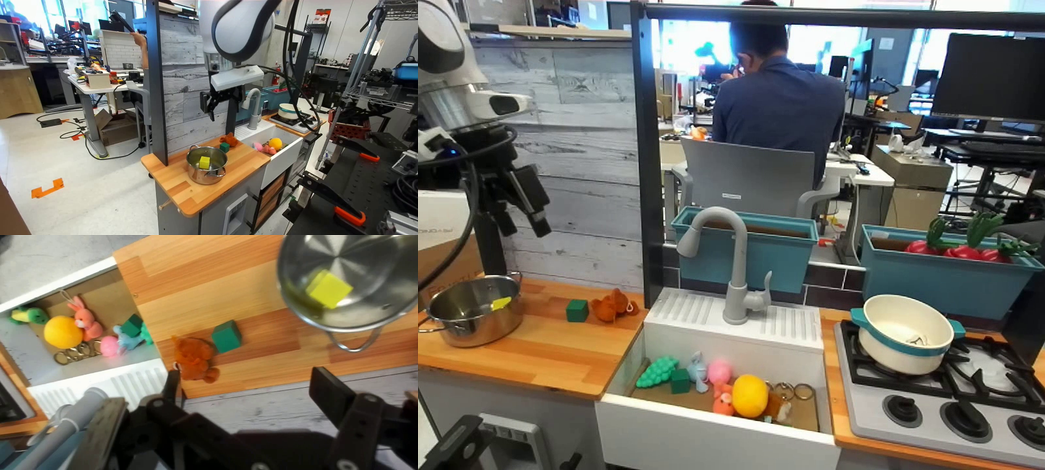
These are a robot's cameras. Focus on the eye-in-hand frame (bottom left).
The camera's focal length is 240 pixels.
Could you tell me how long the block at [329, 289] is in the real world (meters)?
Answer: 0.041 meters
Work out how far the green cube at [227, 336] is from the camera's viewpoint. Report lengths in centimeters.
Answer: 29.6 centimeters
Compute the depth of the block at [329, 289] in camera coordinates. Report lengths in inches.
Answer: 9.5 inches
